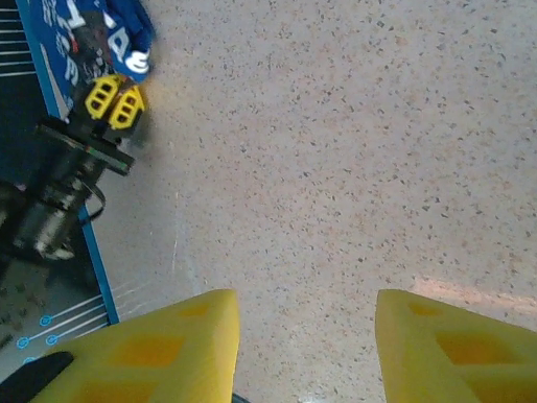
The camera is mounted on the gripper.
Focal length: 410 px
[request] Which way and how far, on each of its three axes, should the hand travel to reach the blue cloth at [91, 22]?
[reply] Along the gripper's own axes, the blue cloth at [91, 22] is offset from the fingertips by 217 millimetres left, 12 millimetres up and 364 millimetres forward.
